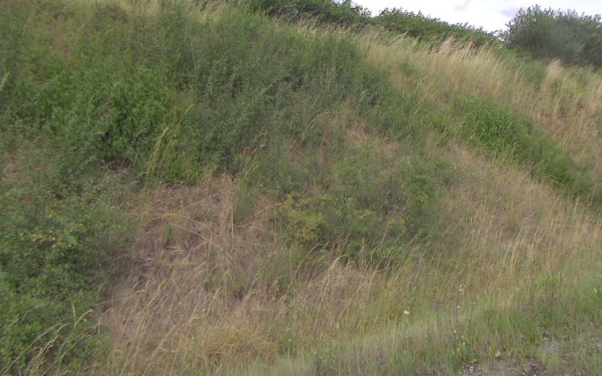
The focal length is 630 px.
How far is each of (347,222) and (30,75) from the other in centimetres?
436

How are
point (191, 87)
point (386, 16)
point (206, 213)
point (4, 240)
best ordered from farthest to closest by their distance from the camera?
point (386, 16)
point (191, 87)
point (206, 213)
point (4, 240)

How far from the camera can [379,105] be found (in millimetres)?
12702

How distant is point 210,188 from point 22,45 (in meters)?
3.10

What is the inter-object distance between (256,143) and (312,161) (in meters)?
0.93

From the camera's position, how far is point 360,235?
807cm

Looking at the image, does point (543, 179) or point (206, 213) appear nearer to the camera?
point (206, 213)

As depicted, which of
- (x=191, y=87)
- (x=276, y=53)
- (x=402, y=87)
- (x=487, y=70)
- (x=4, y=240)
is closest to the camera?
(x=4, y=240)

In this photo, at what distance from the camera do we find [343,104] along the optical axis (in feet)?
37.0

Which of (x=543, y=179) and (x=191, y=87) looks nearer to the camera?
(x=191, y=87)

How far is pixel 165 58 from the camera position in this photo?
356 inches

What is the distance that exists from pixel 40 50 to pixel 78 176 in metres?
3.01

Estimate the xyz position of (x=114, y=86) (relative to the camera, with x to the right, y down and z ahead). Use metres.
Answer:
(-2.29, -1.20, 7.66)

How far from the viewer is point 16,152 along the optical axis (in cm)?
662

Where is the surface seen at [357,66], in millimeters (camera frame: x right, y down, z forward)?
(1170, -2407, 12730)

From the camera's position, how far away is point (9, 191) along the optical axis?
5240 mm

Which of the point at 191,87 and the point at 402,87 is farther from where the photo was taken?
the point at 402,87

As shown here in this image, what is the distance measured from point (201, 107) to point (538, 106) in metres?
13.0

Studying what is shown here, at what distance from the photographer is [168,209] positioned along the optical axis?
23.9 ft

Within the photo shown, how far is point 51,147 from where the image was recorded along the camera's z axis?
688 centimetres

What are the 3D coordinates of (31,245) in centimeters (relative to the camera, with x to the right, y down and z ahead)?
(-256, 52, 606)

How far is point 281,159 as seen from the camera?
29.4ft

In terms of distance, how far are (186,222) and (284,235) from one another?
3.98 feet
